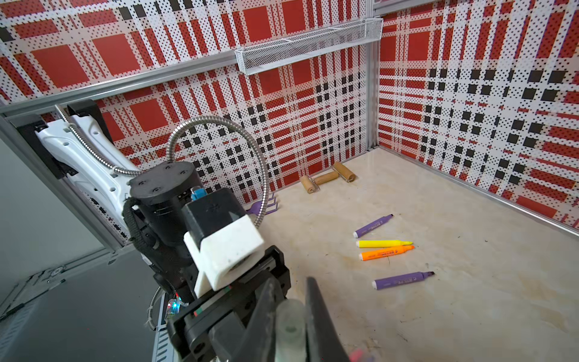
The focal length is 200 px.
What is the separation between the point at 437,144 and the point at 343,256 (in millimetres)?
492

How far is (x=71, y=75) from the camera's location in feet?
1.529

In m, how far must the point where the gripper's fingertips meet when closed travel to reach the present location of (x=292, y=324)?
0.025

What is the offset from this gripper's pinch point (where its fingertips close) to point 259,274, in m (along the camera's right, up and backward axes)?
(-0.029, -0.029, -0.083)

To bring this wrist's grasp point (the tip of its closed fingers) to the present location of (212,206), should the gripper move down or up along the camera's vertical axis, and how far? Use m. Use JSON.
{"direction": "up", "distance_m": 0.035}

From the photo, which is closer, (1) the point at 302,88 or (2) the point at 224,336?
(2) the point at 224,336

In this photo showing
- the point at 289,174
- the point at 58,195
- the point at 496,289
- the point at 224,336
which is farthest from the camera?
the point at 289,174

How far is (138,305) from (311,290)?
22.98 inches

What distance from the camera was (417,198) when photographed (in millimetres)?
581

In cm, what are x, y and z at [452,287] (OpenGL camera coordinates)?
(30.4, -19.3, -38.3)

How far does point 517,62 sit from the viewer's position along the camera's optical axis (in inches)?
17.07

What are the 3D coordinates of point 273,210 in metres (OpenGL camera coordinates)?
(-0.057, -0.097, -0.657)

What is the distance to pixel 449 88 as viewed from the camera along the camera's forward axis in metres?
0.573

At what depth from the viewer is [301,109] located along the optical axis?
0.727 m

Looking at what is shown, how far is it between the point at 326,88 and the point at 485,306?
67.1 centimetres

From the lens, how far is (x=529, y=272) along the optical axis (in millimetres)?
376

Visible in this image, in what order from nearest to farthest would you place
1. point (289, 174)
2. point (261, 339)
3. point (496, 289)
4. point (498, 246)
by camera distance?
point (261, 339) < point (496, 289) < point (498, 246) < point (289, 174)

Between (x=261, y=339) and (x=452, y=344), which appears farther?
(x=452, y=344)

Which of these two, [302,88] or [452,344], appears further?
[302,88]

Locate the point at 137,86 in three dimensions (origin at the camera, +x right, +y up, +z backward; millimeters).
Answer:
(-378, 210, -498)

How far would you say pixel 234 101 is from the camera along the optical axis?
628mm

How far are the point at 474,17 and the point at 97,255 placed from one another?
1196mm

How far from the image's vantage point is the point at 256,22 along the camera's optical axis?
565mm

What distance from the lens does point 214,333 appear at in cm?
14.1

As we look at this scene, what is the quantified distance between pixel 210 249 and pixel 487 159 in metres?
0.742

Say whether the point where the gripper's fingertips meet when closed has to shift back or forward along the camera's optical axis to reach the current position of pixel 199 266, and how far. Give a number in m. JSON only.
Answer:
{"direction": "forward", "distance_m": 0.033}

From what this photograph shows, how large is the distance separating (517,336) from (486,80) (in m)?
0.501
